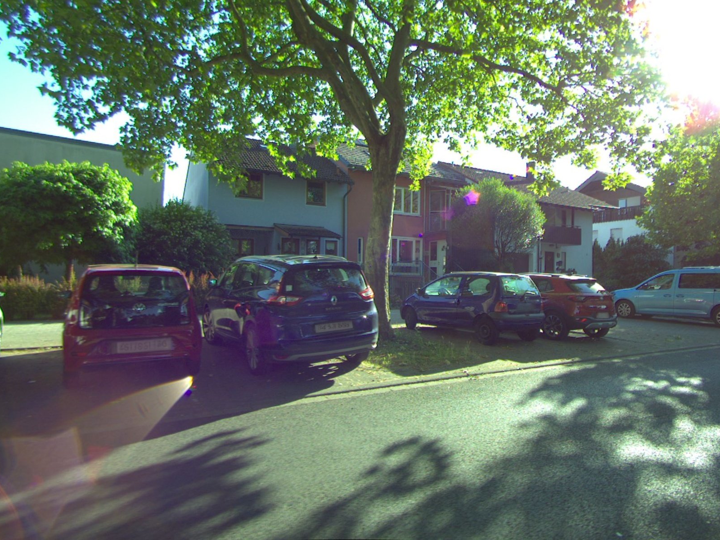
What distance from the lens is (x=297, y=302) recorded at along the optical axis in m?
5.77

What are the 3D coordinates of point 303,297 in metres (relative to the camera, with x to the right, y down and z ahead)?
(-0.74, 0.34, 5.77)

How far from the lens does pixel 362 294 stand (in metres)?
6.38

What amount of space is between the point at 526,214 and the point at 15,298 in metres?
20.0

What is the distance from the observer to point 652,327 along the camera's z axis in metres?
12.5

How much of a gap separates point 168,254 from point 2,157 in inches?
274

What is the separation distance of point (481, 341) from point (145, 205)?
15.8m

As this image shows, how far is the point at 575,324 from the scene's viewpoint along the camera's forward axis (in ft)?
32.7

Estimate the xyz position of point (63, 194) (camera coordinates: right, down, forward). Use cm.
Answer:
(-874, -214, 1296)

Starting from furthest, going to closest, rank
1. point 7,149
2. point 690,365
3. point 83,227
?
point 7,149 → point 83,227 → point 690,365

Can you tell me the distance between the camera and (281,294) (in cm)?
572

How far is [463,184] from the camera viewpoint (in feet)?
72.5

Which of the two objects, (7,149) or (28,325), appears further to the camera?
(7,149)

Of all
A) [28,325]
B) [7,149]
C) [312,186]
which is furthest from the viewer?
[312,186]

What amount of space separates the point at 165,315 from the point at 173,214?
1246 centimetres

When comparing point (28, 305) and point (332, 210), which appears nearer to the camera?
point (28, 305)

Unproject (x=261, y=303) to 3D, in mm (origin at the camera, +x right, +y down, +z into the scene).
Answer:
(-1303, 430, 5855)

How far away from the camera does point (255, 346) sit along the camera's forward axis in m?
6.09

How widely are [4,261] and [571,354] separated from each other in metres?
15.9

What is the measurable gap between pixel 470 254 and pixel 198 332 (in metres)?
20.2

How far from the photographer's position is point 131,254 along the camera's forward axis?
630 inches

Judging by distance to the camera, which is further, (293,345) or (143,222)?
(143,222)

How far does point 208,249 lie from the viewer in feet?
56.6
